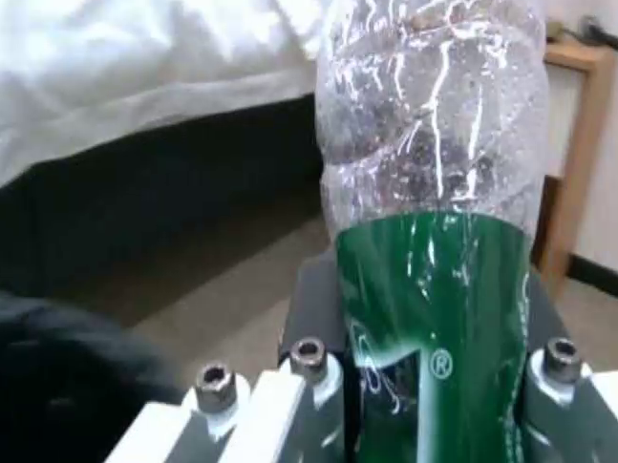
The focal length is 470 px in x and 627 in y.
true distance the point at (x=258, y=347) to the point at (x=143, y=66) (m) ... 0.440
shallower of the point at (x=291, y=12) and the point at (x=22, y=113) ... point at (x=22, y=113)
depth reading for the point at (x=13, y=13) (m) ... 0.504
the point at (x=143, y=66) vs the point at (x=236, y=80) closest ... point at (x=143, y=66)
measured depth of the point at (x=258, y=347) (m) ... 0.899
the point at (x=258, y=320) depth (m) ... 0.960
